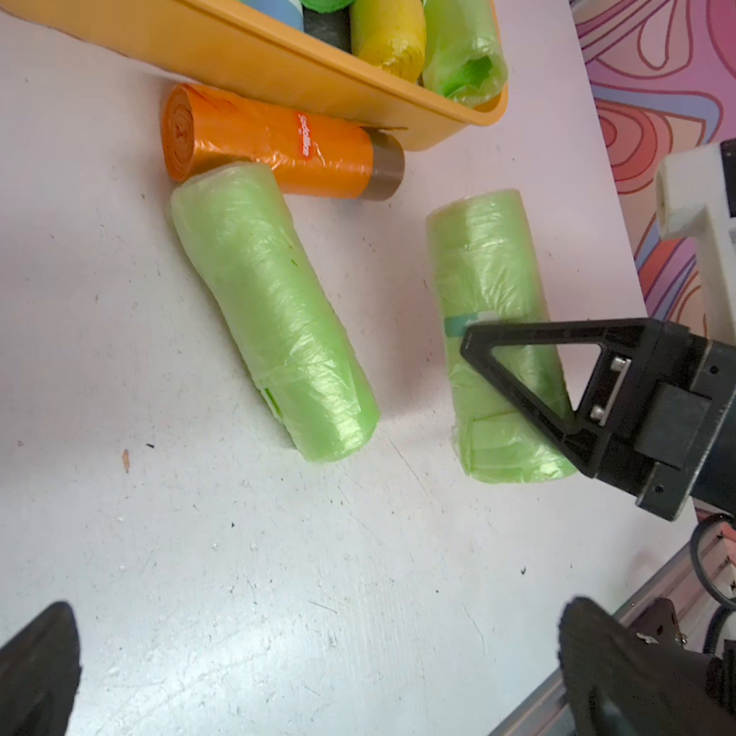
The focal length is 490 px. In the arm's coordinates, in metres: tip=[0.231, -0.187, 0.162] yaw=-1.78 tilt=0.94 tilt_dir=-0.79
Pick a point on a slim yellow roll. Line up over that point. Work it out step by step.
Slim yellow roll: pixel (386, 11)
Going straight down, the gripper lands at: (107, 562)
Offset right in the picture ≈ 0.098 m
Offset up in the picture ≈ 0.271 m
Picture right, in the arm's axes = (cos(yaw), sin(yaw)) = (cos(-1.78), sin(-1.78)) = (-0.208, -0.978)
Picture up, in the arm's axes = (-sin(yaw), cos(yaw)) = (0.978, -0.208)
Move = offset right × picture right + offset up × picture up = 0.098 × (-0.208, -0.978) + 0.271 × (0.978, -0.208) = (0.245, -0.152) m
New position = tip + move = (0.231, -0.187) + (0.245, -0.152) = (0.476, -0.339) m
Length of the move = √(0.245² + (-0.152)²) = 0.288 m
Lined up before moving (within 0.02 m)? 0.288 ≥ 0.02, so no
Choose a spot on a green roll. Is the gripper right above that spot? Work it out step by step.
Green roll: pixel (232, 216)
Going straight down, the gripper lands at: (107, 562)
Offset right in the picture ≈ 0.026 m
Offset up in the picture ≈ 0.142 m
Picture right, in the arm's axes = (cos(yaw), sin(yaw)) = (cos(-1.78), sin(-1.78)) = (-0.208, -0.978)
Picture up, in the arm's axes = (-sin(yaw), cos(yaw)) = (0.978, -0.208)
Move = offset right × picture right + offset up × picture up = 0.026 × (-0.208, -0.978) + 0.142 × (0.978, -0.208) = (0.133, -0.055) m
New position = tip + move = (0.231, -0.187) + (0.133, -0.055) = (0.364, -0.242) m
Length of the move = √(0.133² + (-0.055)²) = 0.144 m
Lined up (within 0.02 m)? 0.144 ≥ 0.02, so no
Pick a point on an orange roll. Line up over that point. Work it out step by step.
Orange roll: pixel (328, 156)
Going straight down, the gripper lands at: (107, 562)
Offset right in the picture ≈ 0.087 m
Offset up in the picture ≈ 0.201 m
Picture right, in the arm's axes = (cos(yaw), sin(yaw)) = (cos(-1.78), sin(-1.78)) = (-0.208, -0.978)
Picture up, in the arm's axes = (-sin(yaw), cos(yaw)) = (0.978, -0.208)
Move = offset right × picture right + offset up × picture up = 0.087 × (-0.208, -0.978) + 0.201 × (0.978, -0.208) = (0.178, -0.127) m
New position = tip + move = (0.231, -0.187) + (0.178, -0.127) = (0.409, -0.314) m
Length of the move = √(0.178² + (-0.127)²) = 0.219 m
Lined up before moving (within 0.02 m)? 0.219 ≥ 0.02, so no
